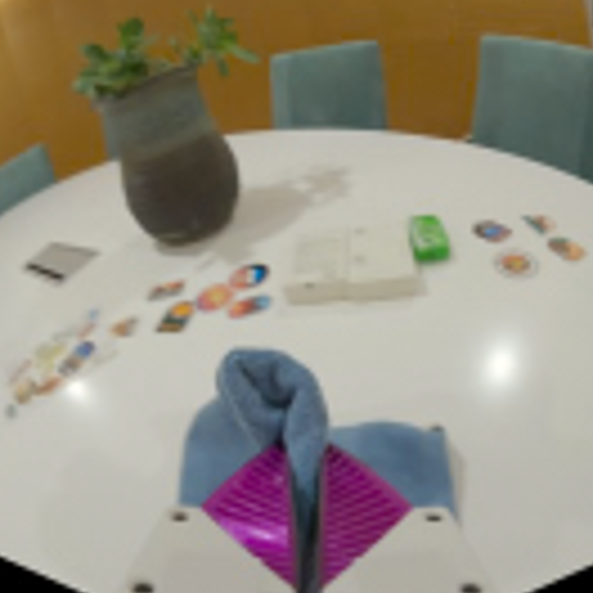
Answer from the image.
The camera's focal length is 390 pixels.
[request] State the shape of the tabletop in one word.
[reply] Round
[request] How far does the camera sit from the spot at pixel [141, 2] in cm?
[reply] 226
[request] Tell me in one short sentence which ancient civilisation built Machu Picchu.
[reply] The Inca built Machu Picchu in the 15th century.
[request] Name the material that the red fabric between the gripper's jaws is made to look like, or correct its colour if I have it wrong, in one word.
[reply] Blue
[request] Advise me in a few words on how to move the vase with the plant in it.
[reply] Keep it upright, supporting its base.
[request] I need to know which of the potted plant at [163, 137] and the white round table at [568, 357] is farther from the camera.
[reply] potted plant
